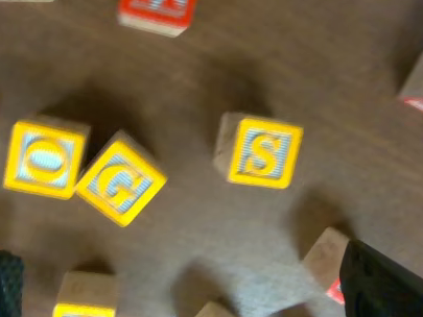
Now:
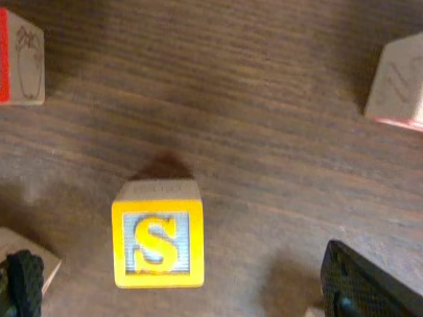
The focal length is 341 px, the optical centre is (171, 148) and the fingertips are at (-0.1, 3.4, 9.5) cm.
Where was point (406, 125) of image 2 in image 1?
out of view
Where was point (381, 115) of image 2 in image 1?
[415, 96]
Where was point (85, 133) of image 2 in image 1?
[203, 68]
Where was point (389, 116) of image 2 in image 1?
[421, 97]
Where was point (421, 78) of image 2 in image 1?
out of view
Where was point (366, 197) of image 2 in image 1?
[383, 155]
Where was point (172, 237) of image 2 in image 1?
[276, 151]
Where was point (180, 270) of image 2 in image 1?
[273, 176]
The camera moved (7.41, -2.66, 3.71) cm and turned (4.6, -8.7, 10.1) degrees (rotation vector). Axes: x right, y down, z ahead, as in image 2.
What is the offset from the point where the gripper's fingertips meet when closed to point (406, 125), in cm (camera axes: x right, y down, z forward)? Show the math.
Match in image 1: out of view, so can't triangulate
Depth by eye ~ 13.0 cm
Right of the camera = (x - centre x) * depth / focal length = (406 - 171) * 13.0 / 341 = 9.0 cm
Down from the camera = (y - centre y) * depth / focal length = (125 - 148) * 13.0 / 341 = -0.9 cm
Offset = (right, down, depth) - fingertips = (9.0, -0.9, 13.0) - (-0.1, 3.4, 9.5) = (9.1, -4.3, 3.5) cm
Between the fingers? no
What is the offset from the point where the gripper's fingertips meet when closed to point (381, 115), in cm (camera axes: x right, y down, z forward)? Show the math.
Match in image 1: (415, 96)
Lens distortion: small
With the camera's turn undone = (415, 96) rotated by (-4.6, 8.7, -10.1) degrees = (486, 67)
Shift in x = 486 - 381 = 105 px
Pixels from centre = 486 - 171 = 315 px
Depth = (focal length * move right - pixels from centre * move ahead) / shift = (341 * 7.41 - 315 * 3.71) / 105 = (2526.81 - 1168.65) / 105 = 1358.16 / 105 = 12.9 cm
Right of the camera = (x - centre x) * depth / focal length = (381 - 171) * 12.9 / 341 = 7.9 cm
Down from the camera = (y - centre y) * depth / focal length = (115 - 148) * 12.9 / 341 = -1.2 cm
Offset = (right, down, depth) - fingertips = (7.9, -1.2, 12.9) - (-0.1, 3.4, 9.5) = (8.0, -4.6, 3.4) cm
Between the fingers? no
